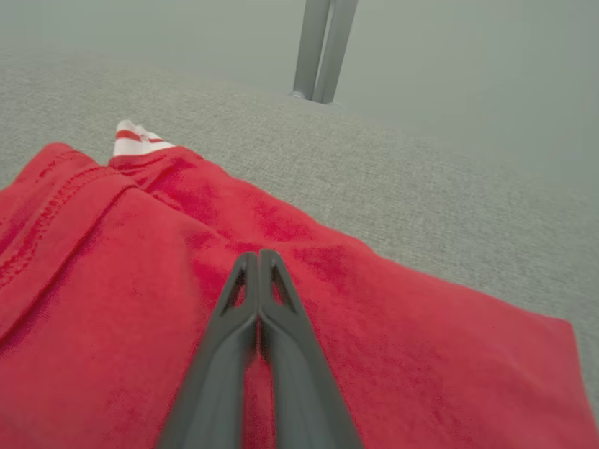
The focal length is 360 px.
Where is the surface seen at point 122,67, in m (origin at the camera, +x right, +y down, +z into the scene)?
(-0.172, -0.154, 0.326)

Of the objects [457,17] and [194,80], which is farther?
[457,17]

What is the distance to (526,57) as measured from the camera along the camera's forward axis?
0.533m

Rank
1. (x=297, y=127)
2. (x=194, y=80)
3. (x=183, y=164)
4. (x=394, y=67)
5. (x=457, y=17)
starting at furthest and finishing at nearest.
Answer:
(x=394, y=67) → (x=457, y=17) → (x=194, y=80) → (x=297, y=127) → (x=183, y=164)

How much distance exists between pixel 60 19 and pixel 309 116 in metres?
0.707

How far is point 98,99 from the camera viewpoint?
0.260 m

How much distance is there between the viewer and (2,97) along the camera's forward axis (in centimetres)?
24.1

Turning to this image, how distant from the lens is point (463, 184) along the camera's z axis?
0.258 m

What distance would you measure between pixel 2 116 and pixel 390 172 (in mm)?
276

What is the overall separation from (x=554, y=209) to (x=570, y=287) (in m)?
0.079

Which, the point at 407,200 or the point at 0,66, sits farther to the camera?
the point at 0,66

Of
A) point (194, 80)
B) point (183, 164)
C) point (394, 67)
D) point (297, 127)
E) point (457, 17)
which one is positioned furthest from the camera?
point (394, 67)

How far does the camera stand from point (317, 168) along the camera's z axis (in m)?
0.237

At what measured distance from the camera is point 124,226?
107 mm

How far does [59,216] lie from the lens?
10.4 centimetres

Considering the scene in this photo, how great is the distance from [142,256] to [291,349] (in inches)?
2.34

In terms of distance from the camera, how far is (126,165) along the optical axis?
0.142 meters

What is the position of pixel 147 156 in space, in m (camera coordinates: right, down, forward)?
(-0.067, -0.030, 0.149)

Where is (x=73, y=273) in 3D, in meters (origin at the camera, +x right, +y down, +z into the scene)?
(-0.068, 0.015, 0.098)

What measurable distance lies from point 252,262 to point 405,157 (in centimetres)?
20.9

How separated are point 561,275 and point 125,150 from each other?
8.93 inches

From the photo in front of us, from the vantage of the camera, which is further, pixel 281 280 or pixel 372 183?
pixel 372 183

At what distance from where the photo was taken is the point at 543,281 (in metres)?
0.197
